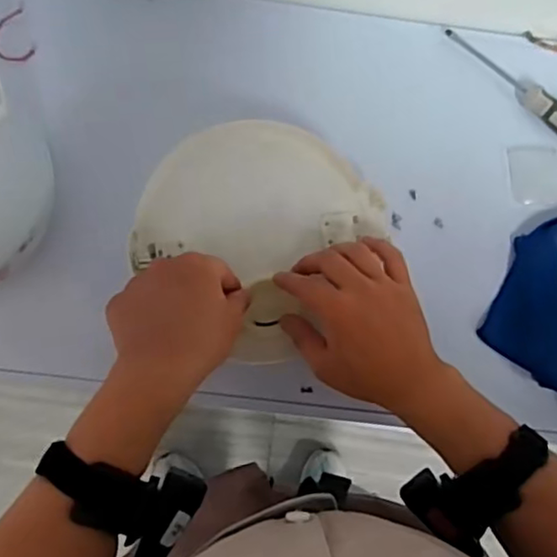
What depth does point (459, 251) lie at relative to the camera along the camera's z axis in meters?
0.61

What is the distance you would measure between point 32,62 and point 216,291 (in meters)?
0.33

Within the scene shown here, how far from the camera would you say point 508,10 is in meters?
0.75

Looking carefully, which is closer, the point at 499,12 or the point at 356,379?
the point at 356,379

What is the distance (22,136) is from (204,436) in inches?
43.28

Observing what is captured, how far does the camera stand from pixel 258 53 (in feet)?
2.20

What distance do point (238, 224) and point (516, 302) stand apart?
0.881 feet

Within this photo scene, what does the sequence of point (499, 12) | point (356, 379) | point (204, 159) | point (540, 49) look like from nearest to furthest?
point (356, 379) < point (204, 159) < point (540, 49) < point (499, 12)

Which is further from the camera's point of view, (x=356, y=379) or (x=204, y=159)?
(x=204, y=159)

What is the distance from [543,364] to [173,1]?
19.95 inches

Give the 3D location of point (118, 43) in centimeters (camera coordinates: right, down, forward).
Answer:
(-16.0, -23.6, 64.4)

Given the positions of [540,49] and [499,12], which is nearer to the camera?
[540,49]

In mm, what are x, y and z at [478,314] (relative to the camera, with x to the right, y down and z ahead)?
(191, 34, 595)

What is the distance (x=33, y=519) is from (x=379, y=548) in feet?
0.66

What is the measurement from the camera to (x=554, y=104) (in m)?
0.61

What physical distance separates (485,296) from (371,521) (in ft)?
0.93

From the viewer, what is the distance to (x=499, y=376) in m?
0.59

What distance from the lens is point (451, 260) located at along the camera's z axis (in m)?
0.61

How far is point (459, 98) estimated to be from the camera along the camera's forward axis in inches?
25.18

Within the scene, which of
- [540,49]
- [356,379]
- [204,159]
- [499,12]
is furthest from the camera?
[499,12]

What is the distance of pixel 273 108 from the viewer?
2.238 ft

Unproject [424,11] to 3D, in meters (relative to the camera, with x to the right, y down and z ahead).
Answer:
(0.185, -0.336, 0.799)

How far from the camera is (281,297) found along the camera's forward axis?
1.781 ft
